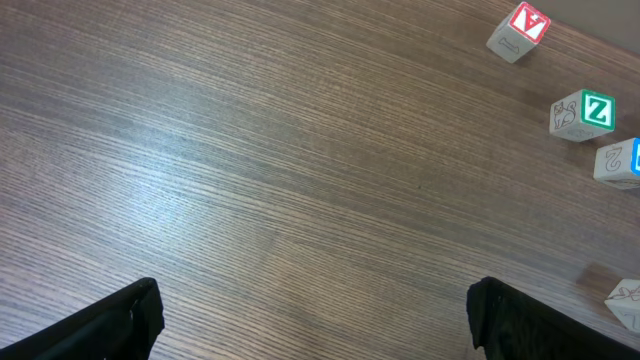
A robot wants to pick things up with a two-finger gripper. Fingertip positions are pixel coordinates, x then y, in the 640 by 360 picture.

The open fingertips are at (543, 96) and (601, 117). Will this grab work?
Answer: Yes

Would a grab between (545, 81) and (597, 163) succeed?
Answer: Yes

